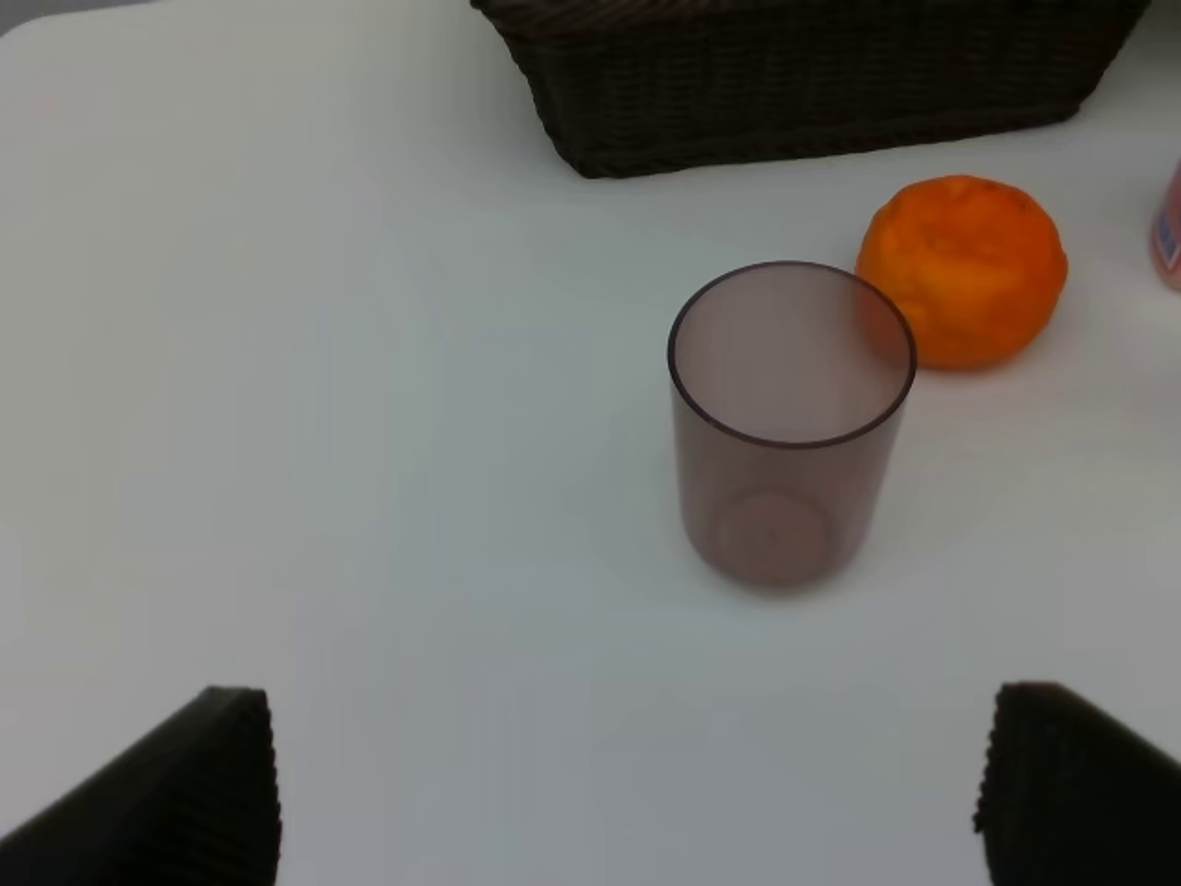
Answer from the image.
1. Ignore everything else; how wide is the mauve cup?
Approx. 6.6 centimeters
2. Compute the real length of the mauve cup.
Approx. 10.9 centimeters
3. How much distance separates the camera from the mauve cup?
Approx. 37.7 centimeters
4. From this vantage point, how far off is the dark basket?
Approx. 46.7 centimeters
